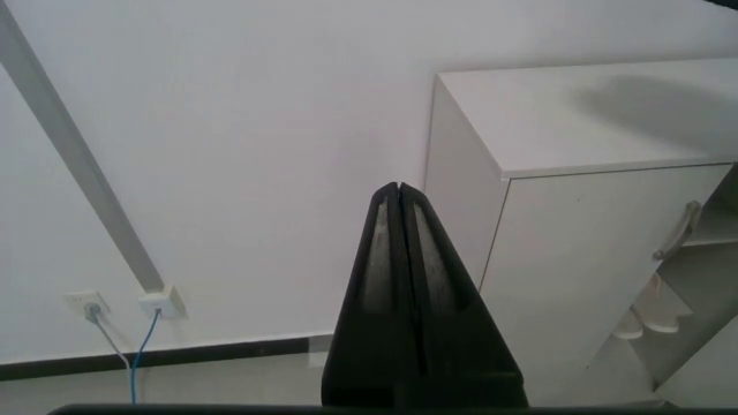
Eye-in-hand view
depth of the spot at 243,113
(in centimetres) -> 58.1 centimetres
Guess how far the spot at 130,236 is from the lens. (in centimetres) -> 70.2 centimetres
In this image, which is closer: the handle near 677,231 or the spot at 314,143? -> the handle near 677,231
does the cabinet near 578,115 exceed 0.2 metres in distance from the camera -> yes
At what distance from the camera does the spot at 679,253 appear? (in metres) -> 0.742 metres
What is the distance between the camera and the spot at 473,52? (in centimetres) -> 56.2 centimetres
